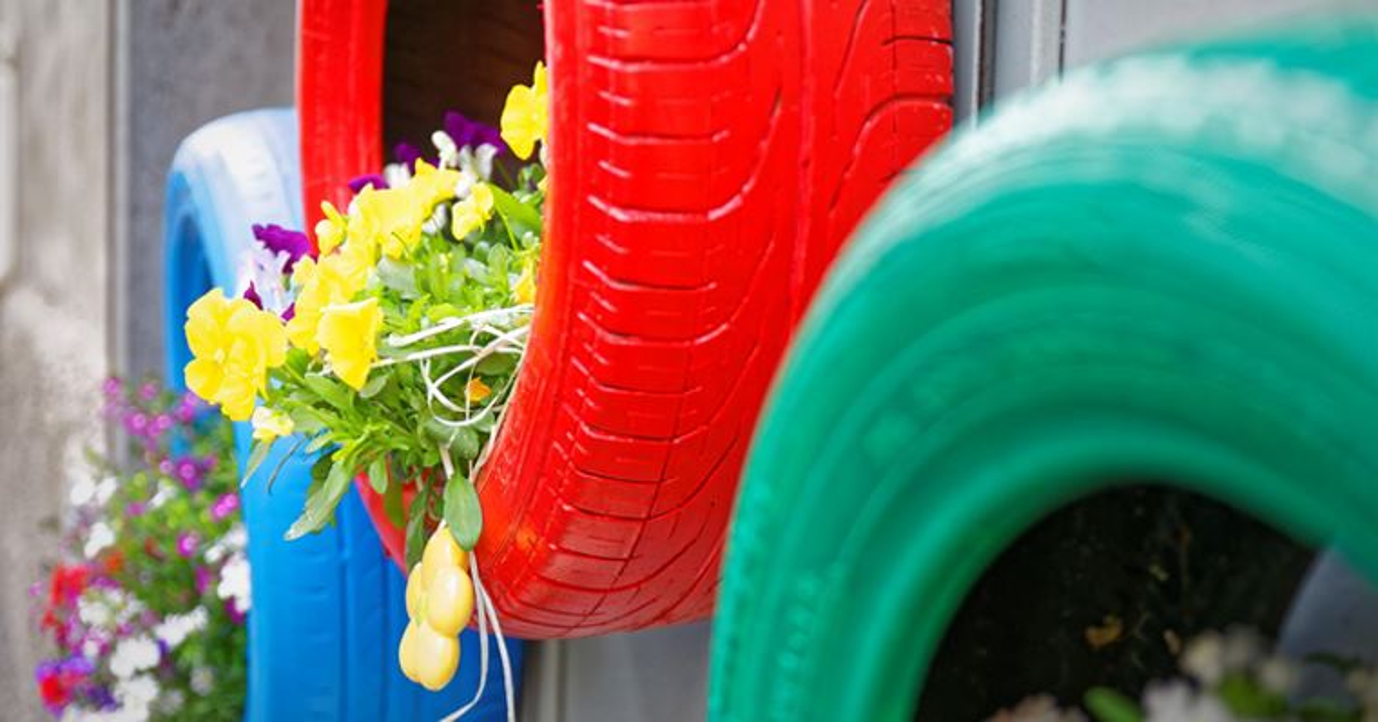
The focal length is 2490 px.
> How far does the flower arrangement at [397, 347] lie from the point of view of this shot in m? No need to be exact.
1.3
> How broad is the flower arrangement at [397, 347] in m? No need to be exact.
0.2
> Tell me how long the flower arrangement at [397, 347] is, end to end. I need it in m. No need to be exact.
0.3
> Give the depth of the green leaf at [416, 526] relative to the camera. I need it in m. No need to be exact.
1.4
